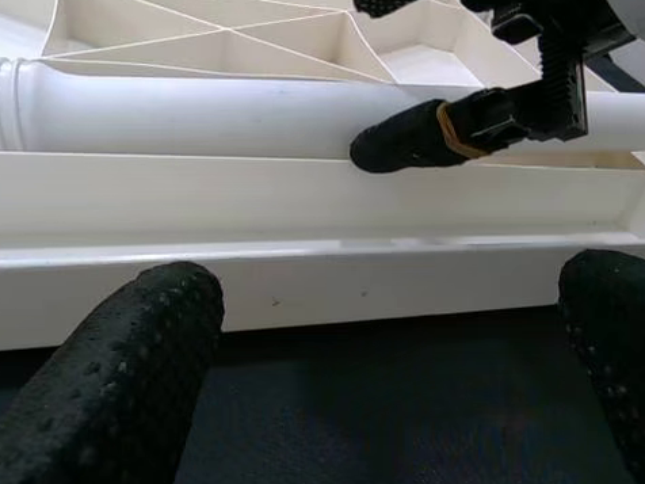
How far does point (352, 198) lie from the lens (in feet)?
0.67

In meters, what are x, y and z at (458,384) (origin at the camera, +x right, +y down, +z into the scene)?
(0.047, 0.049, 0.189)

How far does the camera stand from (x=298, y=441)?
6.35 inches

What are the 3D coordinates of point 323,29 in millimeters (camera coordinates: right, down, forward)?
(1, -127, 326)

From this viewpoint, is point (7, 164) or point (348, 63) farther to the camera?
point (348, 63)

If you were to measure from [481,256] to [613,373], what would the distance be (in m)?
0.11

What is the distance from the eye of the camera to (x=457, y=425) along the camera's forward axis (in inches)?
6.96

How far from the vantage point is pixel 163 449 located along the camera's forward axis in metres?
0.07

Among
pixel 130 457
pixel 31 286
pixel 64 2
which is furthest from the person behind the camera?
pixel 64 2

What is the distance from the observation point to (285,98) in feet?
0.64

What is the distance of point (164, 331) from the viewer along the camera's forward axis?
76 millimetres

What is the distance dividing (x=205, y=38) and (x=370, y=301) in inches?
6.35

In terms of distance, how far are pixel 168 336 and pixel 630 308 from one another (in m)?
0.07

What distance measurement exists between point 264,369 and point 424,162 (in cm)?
8.7

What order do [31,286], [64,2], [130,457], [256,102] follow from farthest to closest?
[64,2] → [256,102] → [31,286] → [130,457]

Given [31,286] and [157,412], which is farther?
[31,286]

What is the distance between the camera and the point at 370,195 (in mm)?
207

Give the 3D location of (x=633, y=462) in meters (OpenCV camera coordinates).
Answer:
(0.043, 0.030, 0.073)

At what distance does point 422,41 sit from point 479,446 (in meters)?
0.31

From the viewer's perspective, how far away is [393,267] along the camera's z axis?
17.9cm

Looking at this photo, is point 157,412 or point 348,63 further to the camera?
point 348,63

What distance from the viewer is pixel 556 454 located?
0.17m

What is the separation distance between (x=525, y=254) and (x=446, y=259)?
0.03 meters
